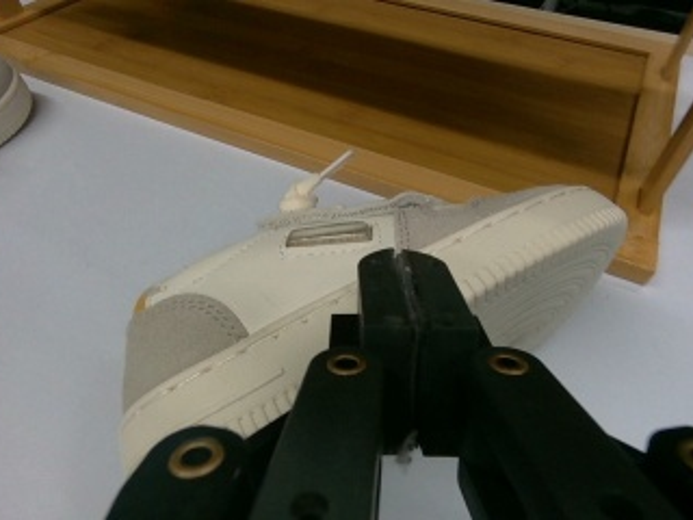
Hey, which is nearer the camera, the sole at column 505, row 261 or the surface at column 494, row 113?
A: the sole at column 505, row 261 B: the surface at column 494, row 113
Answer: A
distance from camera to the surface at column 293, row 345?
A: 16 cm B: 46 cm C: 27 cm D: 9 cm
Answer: D
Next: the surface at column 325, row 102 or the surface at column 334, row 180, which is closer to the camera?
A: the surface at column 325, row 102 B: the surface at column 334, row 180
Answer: B
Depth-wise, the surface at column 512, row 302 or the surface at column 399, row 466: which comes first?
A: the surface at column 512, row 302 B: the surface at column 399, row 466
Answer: A
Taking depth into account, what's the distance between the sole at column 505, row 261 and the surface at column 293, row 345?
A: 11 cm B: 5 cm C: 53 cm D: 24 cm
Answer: B
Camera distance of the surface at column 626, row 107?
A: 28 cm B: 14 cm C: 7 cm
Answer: A
